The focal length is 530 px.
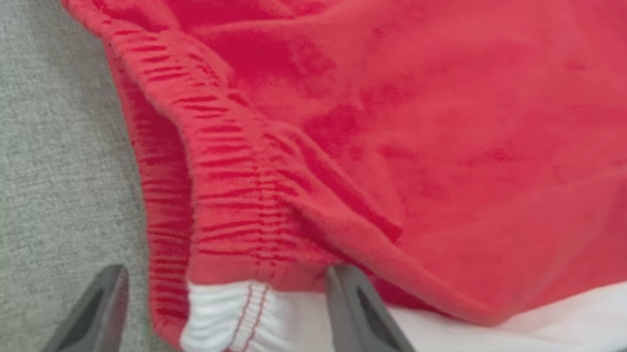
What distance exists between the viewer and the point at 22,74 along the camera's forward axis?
0.132 meters

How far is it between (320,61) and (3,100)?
8.8cm

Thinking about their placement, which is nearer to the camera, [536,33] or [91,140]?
[91,140]

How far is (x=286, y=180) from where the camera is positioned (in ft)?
0.350

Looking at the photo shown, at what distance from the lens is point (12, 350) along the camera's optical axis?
98 millimetres

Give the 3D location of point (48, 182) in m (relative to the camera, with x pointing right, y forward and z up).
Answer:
(-0.064, 0.119, -0.001)

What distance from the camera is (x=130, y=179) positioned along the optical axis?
0.421ft

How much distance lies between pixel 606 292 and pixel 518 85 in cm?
7.5

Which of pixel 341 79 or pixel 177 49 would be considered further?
pixel 341 79

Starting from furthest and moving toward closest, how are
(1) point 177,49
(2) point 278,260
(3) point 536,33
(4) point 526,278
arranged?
(3) point 536,33
(4) point 526,278
(1) point 177,49
(2) point 278,260

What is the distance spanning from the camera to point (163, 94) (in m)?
0.112

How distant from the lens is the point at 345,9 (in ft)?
0.548

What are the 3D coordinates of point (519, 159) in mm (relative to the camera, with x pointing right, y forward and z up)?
(66, 184, 5)

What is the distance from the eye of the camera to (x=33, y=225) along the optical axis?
0.112 meters

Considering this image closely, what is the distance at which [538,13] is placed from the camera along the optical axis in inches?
8.96

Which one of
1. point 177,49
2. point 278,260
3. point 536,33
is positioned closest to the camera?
point 278,260

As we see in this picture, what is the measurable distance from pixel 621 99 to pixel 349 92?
12.5 cm

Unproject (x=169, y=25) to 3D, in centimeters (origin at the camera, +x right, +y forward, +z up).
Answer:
(-4.0, 14.3, 4.2)

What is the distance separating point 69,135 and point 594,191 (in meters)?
0.156

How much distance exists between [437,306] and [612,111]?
5.21 inches

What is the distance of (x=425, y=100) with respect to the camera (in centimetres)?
17.9

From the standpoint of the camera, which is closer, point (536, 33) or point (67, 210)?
point (67, 210)

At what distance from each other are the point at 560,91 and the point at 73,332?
0.192 metres
